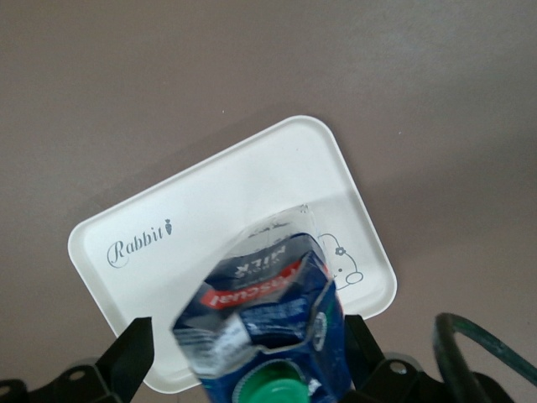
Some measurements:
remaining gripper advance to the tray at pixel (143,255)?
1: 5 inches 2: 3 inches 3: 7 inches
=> 3: 7 inches
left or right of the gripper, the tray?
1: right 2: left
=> 2: left
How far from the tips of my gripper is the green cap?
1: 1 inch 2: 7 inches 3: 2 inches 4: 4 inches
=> 3: 2 inches
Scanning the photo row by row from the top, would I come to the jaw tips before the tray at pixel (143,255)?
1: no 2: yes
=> 1: no
